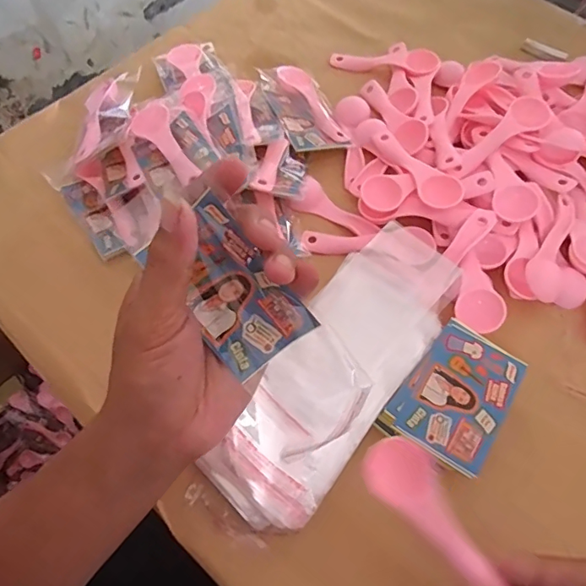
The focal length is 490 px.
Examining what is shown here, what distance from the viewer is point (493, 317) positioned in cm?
37.2

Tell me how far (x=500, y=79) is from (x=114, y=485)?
0.491m

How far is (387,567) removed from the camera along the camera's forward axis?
0.289 metres

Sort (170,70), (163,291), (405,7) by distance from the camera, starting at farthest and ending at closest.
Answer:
(405,7) > (170,70) > (163,291)

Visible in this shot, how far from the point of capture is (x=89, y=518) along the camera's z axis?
0.272 metres

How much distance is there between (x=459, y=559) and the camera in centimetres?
26.0

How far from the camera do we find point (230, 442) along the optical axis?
0.315 meters

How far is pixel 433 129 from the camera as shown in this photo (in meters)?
0.458

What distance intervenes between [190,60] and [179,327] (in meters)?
0.384

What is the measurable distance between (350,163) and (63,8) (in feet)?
2.699

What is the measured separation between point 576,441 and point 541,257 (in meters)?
0.143

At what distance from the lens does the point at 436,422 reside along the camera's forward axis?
1.093 feet

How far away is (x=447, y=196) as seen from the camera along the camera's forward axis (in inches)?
15.72

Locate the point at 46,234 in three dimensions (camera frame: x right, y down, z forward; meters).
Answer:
(-0.222, -0.053, 0.437)

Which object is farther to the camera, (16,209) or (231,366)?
(16,209)

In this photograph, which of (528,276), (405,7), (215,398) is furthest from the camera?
(405,7)

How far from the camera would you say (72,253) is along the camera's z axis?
17.14 inches

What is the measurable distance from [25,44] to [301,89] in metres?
0.746

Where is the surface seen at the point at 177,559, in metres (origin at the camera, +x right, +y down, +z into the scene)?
(-0.126, 0.290, 0.530)

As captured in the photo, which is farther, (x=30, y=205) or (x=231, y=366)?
(x=30, y=205)

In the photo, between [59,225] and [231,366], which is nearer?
[231,366]

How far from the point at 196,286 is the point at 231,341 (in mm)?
35

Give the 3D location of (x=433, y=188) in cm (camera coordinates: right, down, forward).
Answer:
(11.7, -8.7, 40.6)
